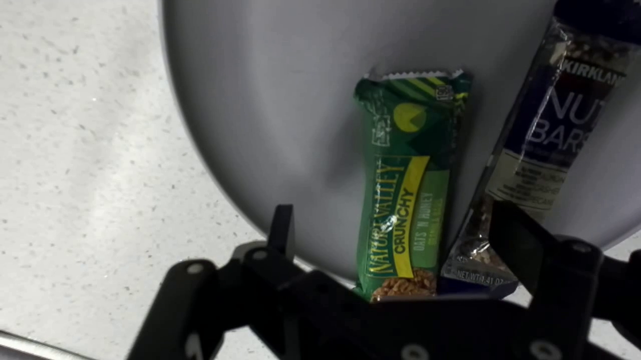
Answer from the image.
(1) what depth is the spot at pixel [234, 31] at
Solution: 15.9 centimetres.
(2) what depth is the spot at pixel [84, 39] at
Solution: 16.5 centimetres.
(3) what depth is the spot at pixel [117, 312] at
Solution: 23.6 centimetres.
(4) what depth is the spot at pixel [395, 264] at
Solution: 18.2 centimetres.
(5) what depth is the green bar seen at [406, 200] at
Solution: 16.7 centimetres.
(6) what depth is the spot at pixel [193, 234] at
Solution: 21.1 centimetres.
